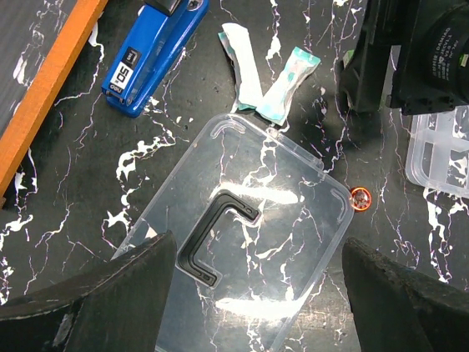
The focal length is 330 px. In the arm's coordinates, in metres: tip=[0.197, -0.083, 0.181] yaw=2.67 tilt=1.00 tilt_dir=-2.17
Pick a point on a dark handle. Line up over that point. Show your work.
Dark handle: pixel (225, 200)
Going straight down, the gripper lands at: (224, 242)
Gap right in the image ≈ -0.002 m
Gap up in the image ≈ 0.038 m
Image right, in the arm's axes = (cos(yaw), sin(yaw)) = (cos(2.67), sin(2.67)) = (-0.891, 0.454)
Image up, in the arm's axes = (-sin(yaw), cos(yaw)) = (-0.454, -0.891)
Move = gap right * image right + gap up * image up = -0.002 * (-0.891, 0.454) + 0.038 * (-0.454, -0.891) = (-0.015, -0.035) m
Goal = tip + move = (0.197, -0.083) + (-0.015, -0.035) = (0.182, -0.118) m
Length of the move = sqrt((-0.015)^2 + (-0.035)^2) = 0.038 m
Lined up to begin with (within 0.02 m)? 0.038 >= 0.02, so no
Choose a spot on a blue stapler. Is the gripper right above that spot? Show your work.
Blue stapler: pixel (165, 24)
Going straight down, the gripper lands at: (224, 242)
Gap right in the image ≈ -0.059 m
Gap up in the image ≈ 0.186 m
Image right, in the arm's axes = (cos(yaw), sin(yaw)) = (cos(2.67), sin(2.67)) = (-0.891, 0.454)
Image up, in the arm's axes = (-sin(yaw), cos(yaw)) = (-0.454, -0.891)
Move = gap right * image right + gap up * image up = -0.059 * (-0.891, 0.454) + 0.186 * (-0.454, -0.891) = (-0.032, -0.193) m
Goal = tip + move = (0.197, -0.083) + (-0.032, -0.193) = (0.165, -0.276) m
Length of the move = sqrt((-0.032)^2 + (-0.193)^2) = 0.196 m
Lined up (within 0.02 m)? 0.196 >= 0.02, so no
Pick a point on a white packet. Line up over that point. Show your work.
White packet: pixel (275, 106)
Going straight down, the gripper lands at: (224, 242)
Gap right in the image ≈ 0.048 m
Gap up in the image ≈ 0.137 m
Image right, in the arm's axes = (cos(yaw), sin(yaw)) = (cos(2.67), sin(2.67)) = (-0.891, 0.454)
Image up, in the arm's axes = (-sin(yaw), cos(yaw)) = (-0.454, -0.891)
Move = gap right * image right + gap up * image up = 0.048 * (-0.891, 0.454) + 0.137 * (-0.454, -0.891) = (-0.105, -0.100) m
Goal = tip + move = (0.197, -0.083) + (-0.105, -0.100) = (0.092, -0.183) m
Length of the move = sqrt((-0.105)^2 + (-0.100)^2) = 0.145 m
Lined up to begin with (within 0.02 m)? 0.145 >= 0.02, so no
